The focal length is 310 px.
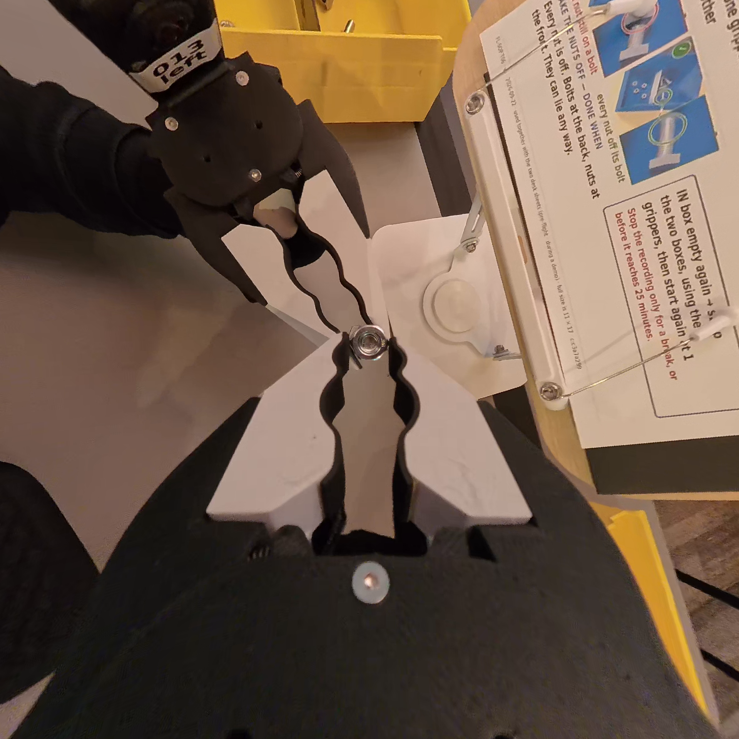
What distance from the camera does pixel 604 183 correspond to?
18.3 centimetres

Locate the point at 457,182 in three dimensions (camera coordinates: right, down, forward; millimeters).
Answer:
(113, -241, 400)

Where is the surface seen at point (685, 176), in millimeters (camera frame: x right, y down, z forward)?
(169, -103, 166)

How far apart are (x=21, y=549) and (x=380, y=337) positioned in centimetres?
35.0

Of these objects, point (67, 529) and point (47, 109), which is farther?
point (67, 529)

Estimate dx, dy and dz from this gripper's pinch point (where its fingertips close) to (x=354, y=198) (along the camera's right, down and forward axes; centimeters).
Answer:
(-0.9, -7.8, 1.4)

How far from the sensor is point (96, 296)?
301mm

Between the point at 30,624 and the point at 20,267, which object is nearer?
the point at 30,624

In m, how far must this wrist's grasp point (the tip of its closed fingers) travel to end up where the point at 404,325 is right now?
0.216

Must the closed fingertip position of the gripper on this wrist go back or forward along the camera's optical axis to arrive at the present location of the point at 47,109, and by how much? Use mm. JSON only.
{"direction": "forward", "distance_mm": 59}

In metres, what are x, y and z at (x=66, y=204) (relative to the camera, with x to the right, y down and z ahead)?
(-0.238, -0.129, 0.244)

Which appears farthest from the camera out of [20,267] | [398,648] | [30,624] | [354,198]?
[20,267]

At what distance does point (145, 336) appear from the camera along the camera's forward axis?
307 millimetres

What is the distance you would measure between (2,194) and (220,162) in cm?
25.4

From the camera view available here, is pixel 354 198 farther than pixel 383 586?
Yes

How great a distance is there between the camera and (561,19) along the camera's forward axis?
0.187 m

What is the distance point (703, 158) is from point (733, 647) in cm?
213.5

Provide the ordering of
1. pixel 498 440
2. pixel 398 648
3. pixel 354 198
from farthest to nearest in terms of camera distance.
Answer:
pixel 354 198 > pixel 498 440 > pixel 398 648

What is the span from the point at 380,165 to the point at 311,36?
135 mm

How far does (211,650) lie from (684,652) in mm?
446

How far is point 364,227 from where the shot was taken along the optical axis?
17.0 cm

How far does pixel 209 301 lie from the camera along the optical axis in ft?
1.060

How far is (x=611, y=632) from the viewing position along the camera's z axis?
0.156 feet

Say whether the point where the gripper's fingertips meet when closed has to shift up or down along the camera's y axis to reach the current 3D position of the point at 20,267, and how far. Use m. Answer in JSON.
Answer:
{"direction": "up", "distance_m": 0.081}

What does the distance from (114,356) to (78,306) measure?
0.191 feet

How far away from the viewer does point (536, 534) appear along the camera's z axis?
0.198 ft

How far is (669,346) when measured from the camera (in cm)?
17.4
